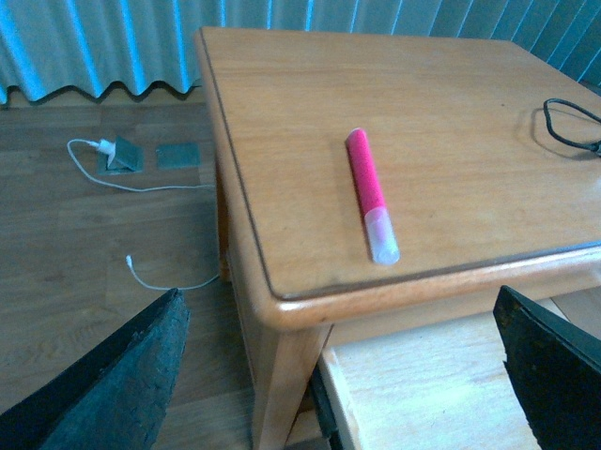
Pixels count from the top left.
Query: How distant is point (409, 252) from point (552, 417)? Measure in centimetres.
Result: 17 cm
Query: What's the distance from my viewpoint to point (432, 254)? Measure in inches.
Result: 10 in
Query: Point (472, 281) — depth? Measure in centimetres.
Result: 25 cm
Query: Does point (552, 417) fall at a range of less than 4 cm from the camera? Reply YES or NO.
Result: NO
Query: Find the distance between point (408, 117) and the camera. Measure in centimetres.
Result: 39 cm
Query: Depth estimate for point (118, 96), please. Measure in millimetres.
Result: 1393 mm
